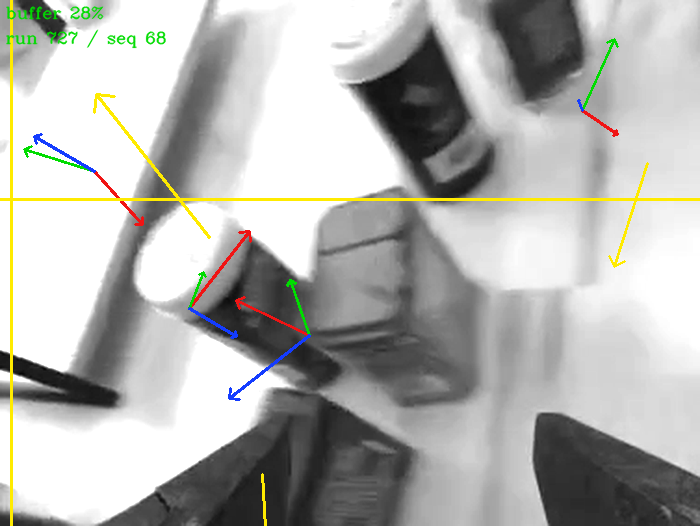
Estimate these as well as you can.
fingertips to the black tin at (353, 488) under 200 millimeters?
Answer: Yep.
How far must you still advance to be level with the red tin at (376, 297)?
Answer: 116 millimeters.
